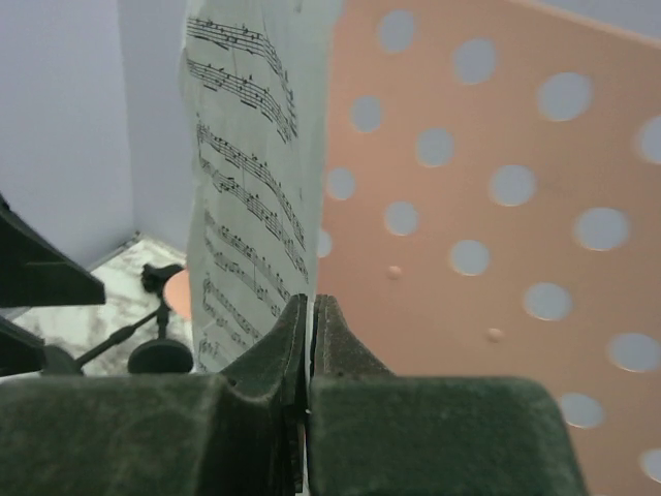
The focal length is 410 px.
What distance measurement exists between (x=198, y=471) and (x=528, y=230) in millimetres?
194

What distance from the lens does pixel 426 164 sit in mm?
211

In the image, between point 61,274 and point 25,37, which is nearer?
point 61,274

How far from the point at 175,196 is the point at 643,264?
94.4cm

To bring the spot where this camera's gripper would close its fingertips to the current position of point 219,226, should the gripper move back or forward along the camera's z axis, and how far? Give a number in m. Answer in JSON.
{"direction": "forward", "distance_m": 0.057}

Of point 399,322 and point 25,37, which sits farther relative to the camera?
point 25,37

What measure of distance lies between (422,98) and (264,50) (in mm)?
94

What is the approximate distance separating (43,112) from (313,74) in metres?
0.80

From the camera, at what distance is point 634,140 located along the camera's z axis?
16.5 centimetres

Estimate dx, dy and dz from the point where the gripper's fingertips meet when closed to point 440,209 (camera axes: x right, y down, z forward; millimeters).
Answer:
(62, -41, 65)

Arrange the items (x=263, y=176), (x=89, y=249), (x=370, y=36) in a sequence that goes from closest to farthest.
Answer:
(x=263, y=176)
(x=370, y=36)
(x=89, y=249)

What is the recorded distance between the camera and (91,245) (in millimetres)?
945

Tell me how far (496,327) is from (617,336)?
5.3cm

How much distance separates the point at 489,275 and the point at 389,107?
10.2 cm

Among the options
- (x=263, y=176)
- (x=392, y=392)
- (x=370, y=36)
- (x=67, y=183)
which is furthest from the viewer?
(x=67, y=183)

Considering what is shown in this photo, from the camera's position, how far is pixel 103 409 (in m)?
0.03

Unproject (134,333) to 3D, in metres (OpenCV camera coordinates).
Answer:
(-0.401, 0.166, 0.811)

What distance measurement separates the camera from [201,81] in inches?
6.92

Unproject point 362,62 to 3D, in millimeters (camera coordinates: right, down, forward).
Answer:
(15, -100, 214)

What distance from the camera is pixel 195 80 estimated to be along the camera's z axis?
0.588 ft

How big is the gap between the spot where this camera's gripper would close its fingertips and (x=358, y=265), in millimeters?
103

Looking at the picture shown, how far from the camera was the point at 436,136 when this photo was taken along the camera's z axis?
20.5 centimetres

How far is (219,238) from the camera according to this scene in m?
0.21

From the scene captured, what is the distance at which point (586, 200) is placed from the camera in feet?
0.59

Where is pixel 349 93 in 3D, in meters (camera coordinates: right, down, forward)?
(0.009, -0.087, 0.223)

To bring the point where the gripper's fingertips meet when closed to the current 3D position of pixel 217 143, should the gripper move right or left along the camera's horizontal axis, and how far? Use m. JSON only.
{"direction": "left", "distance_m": 0.046}
